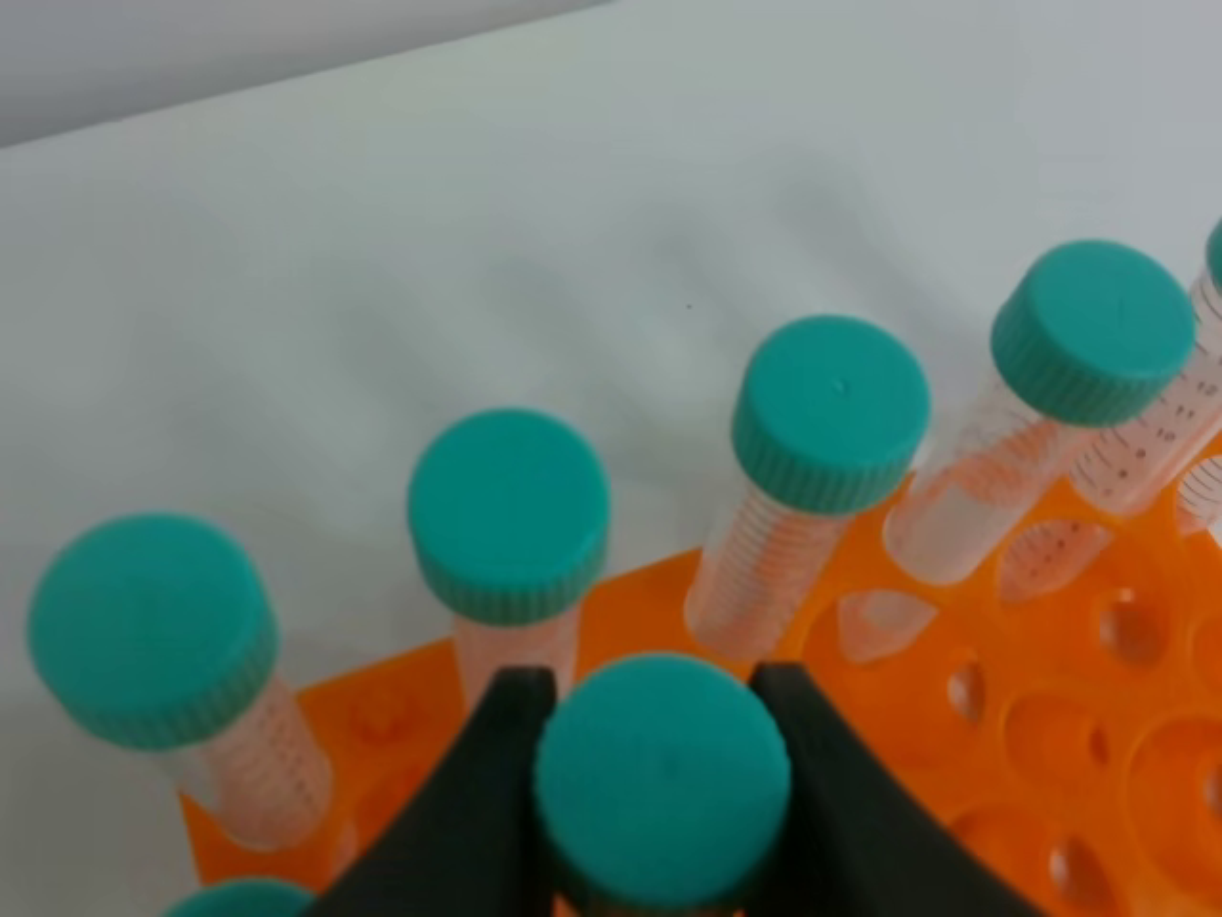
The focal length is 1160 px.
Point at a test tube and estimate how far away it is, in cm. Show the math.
Pixel: (659, 772)
Edge pixels: (531, 785), (791, 785)
Size in the image = 791 - 531 = 260 px
Real size ~ 2.1 cm
Depth = focal length * real size / size in the image = 1160 * 2.1 / 260 = 9.4 cm
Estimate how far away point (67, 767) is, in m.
0.204
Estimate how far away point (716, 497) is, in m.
0.256
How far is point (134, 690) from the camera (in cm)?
10.7
